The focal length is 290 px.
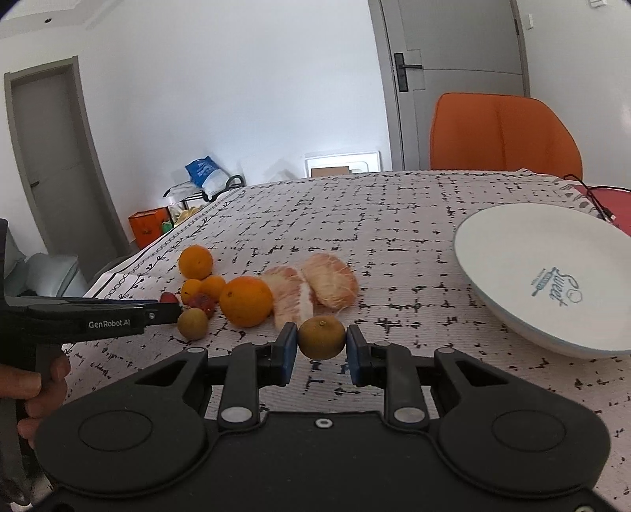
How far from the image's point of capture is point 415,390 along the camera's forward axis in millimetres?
67

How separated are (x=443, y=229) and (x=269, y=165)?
1742mm

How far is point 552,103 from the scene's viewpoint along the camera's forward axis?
3.162 ft

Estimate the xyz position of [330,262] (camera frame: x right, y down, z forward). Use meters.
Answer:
(0.005, 0.001, 0.252)

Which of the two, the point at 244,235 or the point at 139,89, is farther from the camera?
the point at 139,89

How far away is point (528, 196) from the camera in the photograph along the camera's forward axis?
1.160 feet

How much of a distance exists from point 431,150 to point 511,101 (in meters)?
0.345

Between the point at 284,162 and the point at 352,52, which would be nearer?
the point at 352,52

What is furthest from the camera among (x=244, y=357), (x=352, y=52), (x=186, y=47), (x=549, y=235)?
(x=186, y=47)

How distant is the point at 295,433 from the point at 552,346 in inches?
6.09

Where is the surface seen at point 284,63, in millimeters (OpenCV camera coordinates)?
(-238, -1193, 1478)

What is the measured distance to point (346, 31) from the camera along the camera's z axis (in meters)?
1.298

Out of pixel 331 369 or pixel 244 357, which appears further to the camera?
pixel 331 369

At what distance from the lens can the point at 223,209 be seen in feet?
1.659

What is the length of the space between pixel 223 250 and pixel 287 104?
62.74 inches

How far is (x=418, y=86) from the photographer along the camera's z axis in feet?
4.521

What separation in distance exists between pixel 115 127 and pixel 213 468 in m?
2.880

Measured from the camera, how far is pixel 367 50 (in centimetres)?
133.6

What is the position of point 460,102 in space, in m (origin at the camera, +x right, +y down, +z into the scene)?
(0.366, -0.428, 0.650)

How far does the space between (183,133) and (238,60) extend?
0.695 meters

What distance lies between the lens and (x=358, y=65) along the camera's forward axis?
1.399 m

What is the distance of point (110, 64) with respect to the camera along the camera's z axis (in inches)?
61.76

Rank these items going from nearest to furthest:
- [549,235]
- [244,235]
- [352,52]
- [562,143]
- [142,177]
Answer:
[549,235] < [244,235] < [562,143] < [352,52] < [142,177]
